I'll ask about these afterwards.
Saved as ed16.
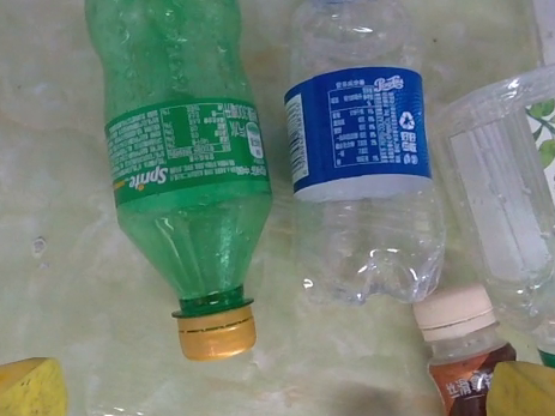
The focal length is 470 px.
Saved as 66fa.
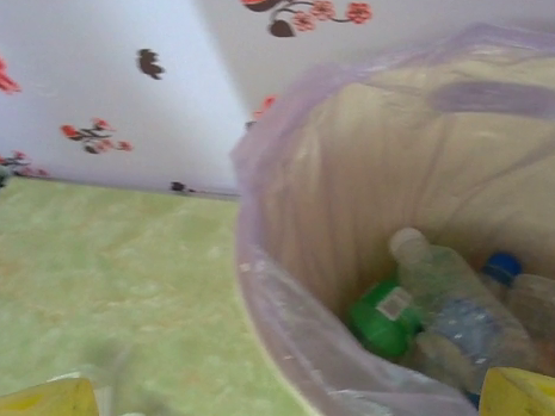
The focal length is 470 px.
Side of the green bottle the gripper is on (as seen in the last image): left
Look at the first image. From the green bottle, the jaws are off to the right as seen in the photo.
